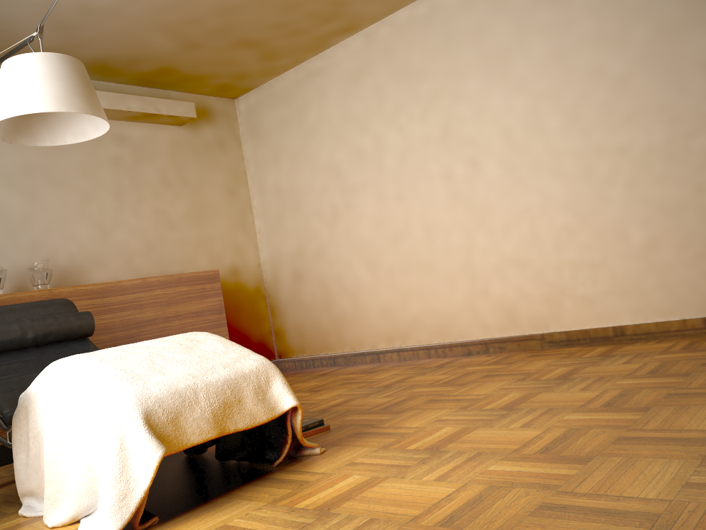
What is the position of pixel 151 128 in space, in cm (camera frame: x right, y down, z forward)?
(-162, -110, 495)

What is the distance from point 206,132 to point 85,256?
155 cm

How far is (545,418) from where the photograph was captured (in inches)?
88.4

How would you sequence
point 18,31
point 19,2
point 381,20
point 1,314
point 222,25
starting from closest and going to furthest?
point 1,314 < point 19,2 < point 18,31 < point 222,25 < point 381,20

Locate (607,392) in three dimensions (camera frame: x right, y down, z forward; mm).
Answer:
(980, 488, 2463)

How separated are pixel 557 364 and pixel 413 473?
1640 mm

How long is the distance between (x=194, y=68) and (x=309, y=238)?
1.63 metres

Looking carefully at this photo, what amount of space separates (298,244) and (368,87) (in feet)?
4.74

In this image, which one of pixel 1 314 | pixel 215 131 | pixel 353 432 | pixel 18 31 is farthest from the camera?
pixel 215 131

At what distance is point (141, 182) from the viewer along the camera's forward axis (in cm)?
482

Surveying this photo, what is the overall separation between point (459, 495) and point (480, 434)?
57cm

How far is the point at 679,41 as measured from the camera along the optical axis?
126 inches

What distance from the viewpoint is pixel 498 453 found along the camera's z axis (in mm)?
1947

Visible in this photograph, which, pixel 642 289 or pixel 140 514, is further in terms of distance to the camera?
pixel 642 289

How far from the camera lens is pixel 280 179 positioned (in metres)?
5.33

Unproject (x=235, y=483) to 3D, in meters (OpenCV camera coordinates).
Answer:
(-0.39, 0.73, 2.16)

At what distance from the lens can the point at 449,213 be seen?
424 cm

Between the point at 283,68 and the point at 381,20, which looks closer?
the point at 381,20

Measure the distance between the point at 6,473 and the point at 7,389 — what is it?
67 cm

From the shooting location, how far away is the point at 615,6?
11.1 feet

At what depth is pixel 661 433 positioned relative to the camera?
6.05 feet

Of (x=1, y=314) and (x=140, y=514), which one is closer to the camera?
(x=140, y=514)

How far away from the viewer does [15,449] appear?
230cm
